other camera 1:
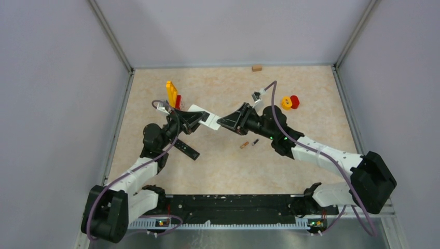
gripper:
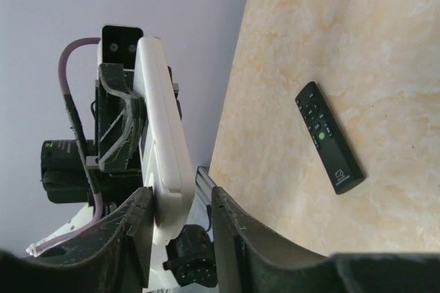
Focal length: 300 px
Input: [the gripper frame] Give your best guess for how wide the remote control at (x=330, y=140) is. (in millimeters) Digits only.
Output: 35
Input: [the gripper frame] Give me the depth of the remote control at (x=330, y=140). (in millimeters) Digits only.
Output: 358
